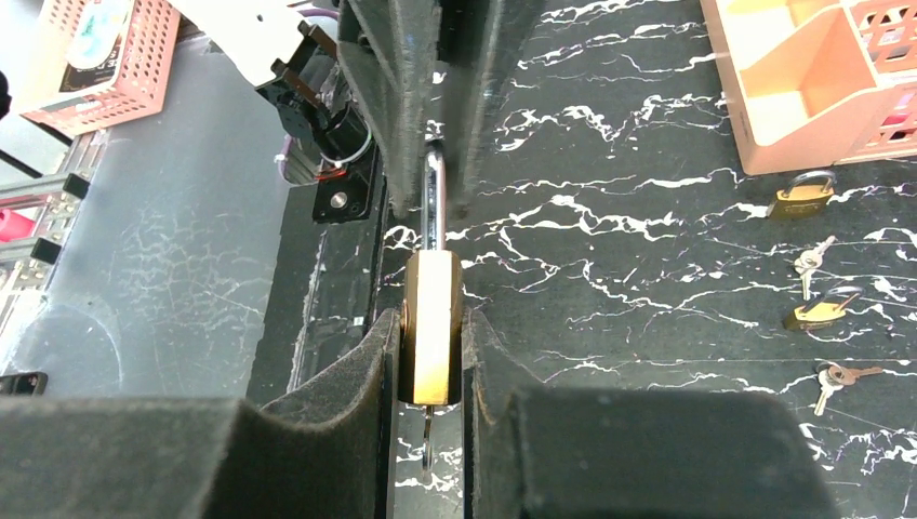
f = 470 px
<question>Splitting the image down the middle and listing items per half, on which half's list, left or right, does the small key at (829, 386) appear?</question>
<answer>right</answer>
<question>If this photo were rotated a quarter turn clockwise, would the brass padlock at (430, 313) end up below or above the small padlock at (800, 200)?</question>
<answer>above</answer>
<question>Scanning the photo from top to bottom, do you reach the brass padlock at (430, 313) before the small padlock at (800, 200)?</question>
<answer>no</answer>
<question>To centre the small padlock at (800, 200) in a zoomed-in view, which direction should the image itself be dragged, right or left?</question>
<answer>left</answer>
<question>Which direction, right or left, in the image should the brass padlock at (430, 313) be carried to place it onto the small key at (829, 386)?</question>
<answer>right</answer>
